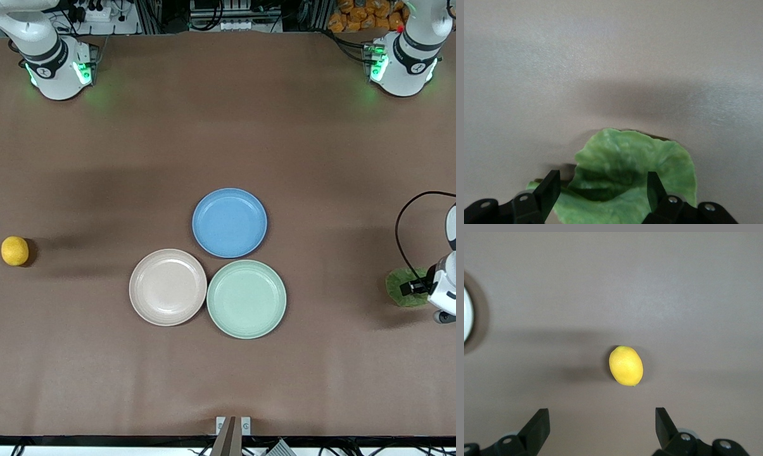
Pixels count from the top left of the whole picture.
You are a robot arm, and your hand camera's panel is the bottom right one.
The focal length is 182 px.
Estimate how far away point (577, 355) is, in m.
0.388
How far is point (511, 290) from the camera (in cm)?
37.0
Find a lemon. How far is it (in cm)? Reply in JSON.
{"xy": [625, 366], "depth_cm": 33.5}
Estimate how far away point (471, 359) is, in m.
0.392
